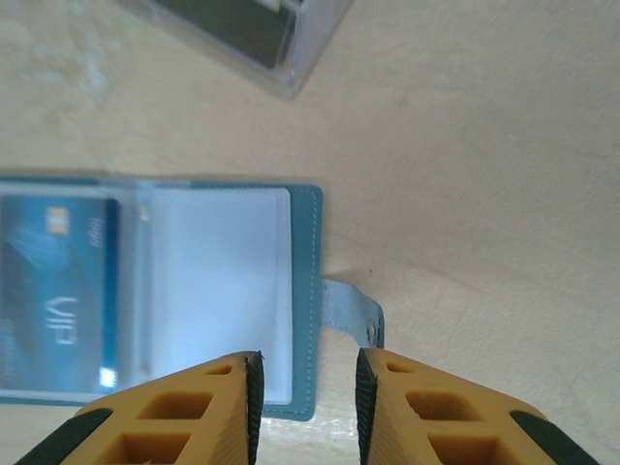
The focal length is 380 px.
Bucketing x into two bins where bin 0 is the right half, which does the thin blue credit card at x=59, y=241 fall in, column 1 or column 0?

column 1

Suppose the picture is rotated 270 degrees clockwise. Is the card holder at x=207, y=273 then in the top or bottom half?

bottom

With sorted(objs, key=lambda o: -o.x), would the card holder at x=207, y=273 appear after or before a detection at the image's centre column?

after

